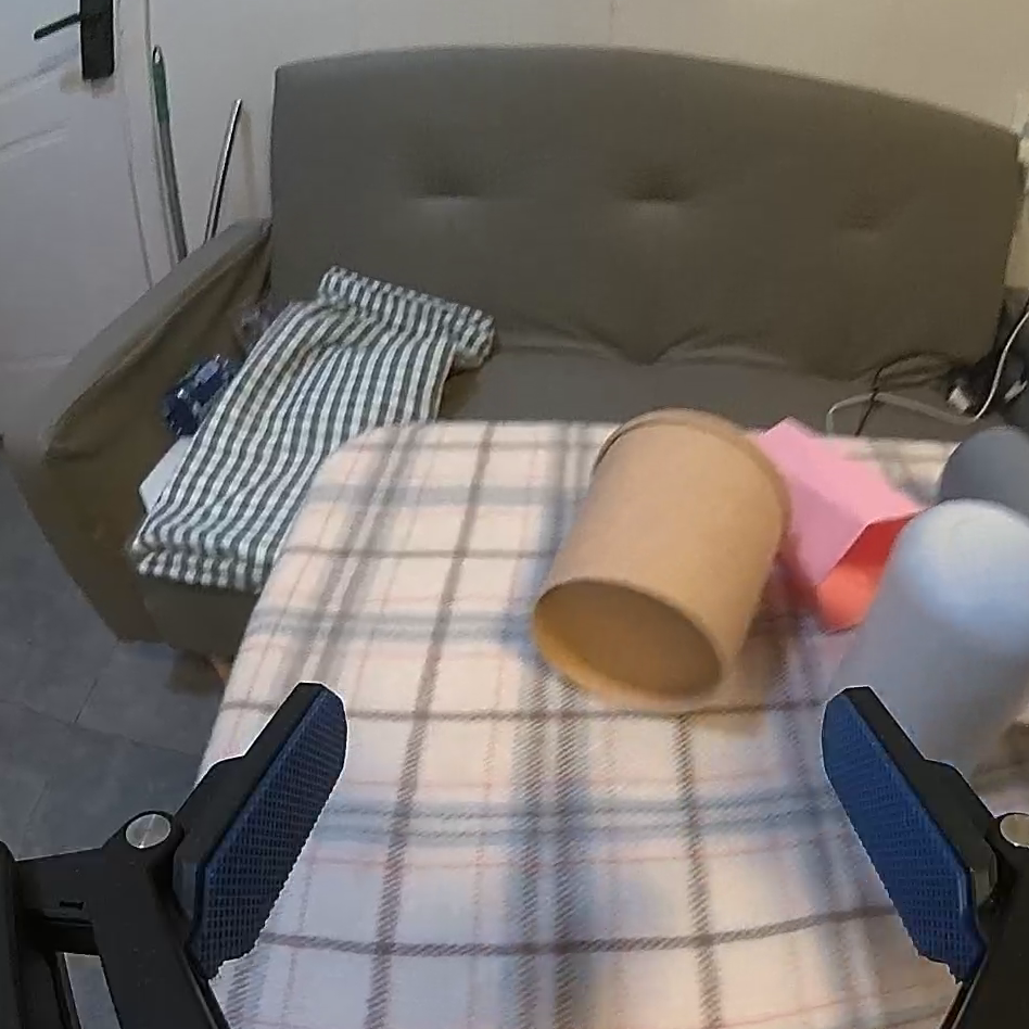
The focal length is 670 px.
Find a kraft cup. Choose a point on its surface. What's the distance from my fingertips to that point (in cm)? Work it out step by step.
Where the fingertips would meet: at (582, 685), depth ≈ 13.1 cm
Kraft cup: at (651, 594), depth ≈ 20.3 cm
Forward = object depth - fingertip depth = 20.3 - 13.1 = 7.2 cm
Right of the fingertips ≈ 2.1 cm
Down from the fingertips ≈ -0.9 cm
Straight-line distance = √(forward² + right² + down²) = √(7.2² + 2.1² + (-0.9)²) = 7.6 cm
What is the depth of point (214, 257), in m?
0.825
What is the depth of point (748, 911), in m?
0.184
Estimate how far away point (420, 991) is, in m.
0.158
